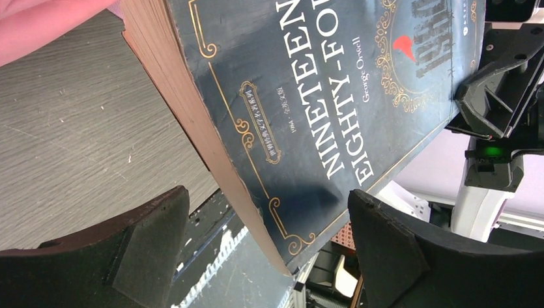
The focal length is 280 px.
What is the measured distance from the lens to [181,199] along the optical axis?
0.133m

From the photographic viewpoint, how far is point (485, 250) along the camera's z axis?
61mm

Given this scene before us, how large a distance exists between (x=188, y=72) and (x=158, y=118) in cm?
22.9

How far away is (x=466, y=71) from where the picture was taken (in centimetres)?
20.2

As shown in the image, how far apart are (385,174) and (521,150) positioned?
26.9 cm

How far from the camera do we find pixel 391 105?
162 millimetres

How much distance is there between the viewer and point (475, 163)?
0.357m

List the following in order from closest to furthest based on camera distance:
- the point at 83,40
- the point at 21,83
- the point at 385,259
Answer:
the point at 385,259
the point at 21,83
the point at 83,40

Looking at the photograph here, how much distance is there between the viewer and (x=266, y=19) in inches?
4.18

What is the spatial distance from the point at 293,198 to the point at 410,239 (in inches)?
2.31

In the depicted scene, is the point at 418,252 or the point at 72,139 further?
the point at 72,139

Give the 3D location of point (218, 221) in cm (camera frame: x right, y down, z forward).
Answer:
(-8.3, 10.5, 43.7)

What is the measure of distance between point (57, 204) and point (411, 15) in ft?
0.952

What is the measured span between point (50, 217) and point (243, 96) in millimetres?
218

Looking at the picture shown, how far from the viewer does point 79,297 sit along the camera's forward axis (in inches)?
2.52

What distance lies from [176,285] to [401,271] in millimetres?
358

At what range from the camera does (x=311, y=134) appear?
0.131 metres

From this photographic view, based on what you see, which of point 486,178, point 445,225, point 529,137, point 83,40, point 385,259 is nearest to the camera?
point 385,259

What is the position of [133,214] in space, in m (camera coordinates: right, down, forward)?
(-0.049, 0.022, 0.099)

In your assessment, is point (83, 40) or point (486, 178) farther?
point (486, 178)

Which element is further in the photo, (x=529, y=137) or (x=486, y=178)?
(x=486, y=178)

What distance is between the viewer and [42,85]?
206 millimetres

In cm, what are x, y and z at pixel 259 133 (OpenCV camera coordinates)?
(-0.5, -0.8, 11.4)
